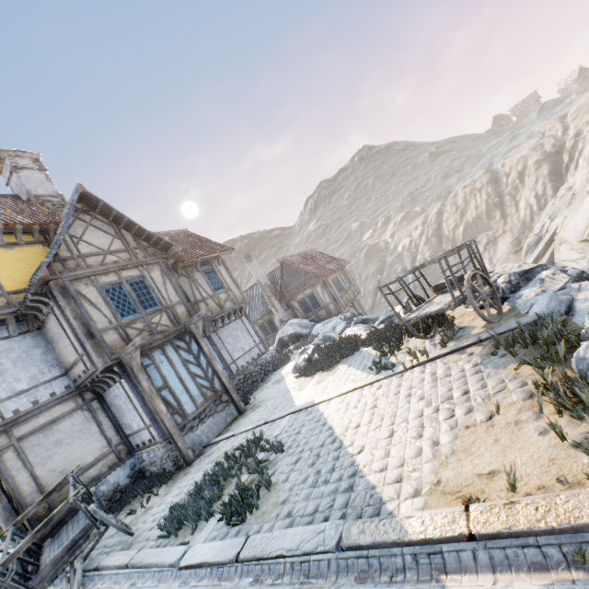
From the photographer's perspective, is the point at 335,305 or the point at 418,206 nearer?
the point at 335,305

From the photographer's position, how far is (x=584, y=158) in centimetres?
2922

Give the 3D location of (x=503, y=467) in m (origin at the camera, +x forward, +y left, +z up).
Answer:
(2.85, -2.02, -1.67)

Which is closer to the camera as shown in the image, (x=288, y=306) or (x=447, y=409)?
(x=447, y=409)

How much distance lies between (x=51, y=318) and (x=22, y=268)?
88.8 inches

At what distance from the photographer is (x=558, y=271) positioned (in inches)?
238

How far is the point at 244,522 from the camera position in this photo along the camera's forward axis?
15.7 feet

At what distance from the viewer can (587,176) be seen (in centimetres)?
2725

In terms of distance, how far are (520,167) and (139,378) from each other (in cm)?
5502

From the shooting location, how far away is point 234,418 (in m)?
11.4

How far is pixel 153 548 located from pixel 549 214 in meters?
42.4

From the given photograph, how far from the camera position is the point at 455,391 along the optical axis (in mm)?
4797

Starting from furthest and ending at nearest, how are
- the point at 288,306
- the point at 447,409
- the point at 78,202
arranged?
the point at 288,306 → the point at 78,202 → the point at 447,409

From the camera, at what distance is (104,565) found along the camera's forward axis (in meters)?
5.81

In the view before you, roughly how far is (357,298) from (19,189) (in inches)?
915

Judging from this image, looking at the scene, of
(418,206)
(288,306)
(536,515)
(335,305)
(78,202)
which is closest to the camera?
(536,515)

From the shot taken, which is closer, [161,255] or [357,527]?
[357,527]

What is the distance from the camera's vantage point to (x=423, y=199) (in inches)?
2608

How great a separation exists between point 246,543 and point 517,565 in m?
3.30

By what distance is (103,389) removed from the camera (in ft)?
33.7

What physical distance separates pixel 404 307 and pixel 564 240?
100ft

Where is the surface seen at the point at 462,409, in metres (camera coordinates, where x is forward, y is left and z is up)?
(4.30, -2.45, -1.67)

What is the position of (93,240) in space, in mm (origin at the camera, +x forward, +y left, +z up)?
(10445, 7132, 1910)
